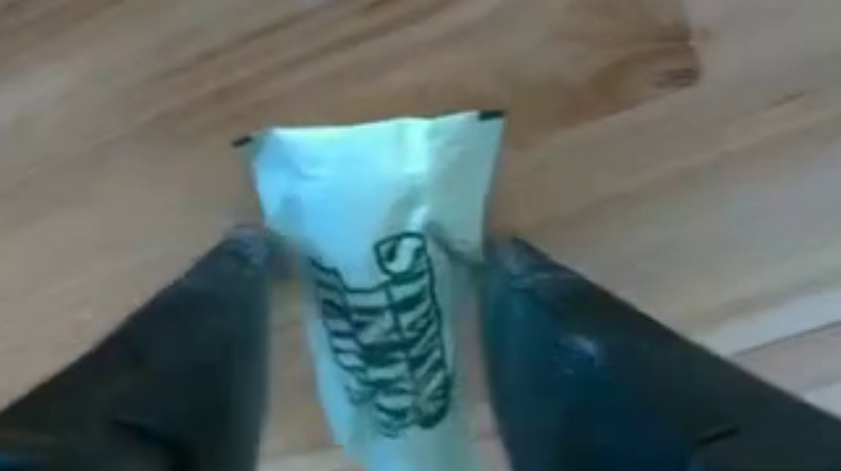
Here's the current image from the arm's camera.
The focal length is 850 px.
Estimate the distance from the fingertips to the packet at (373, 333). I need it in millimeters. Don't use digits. Fourteen millimetres
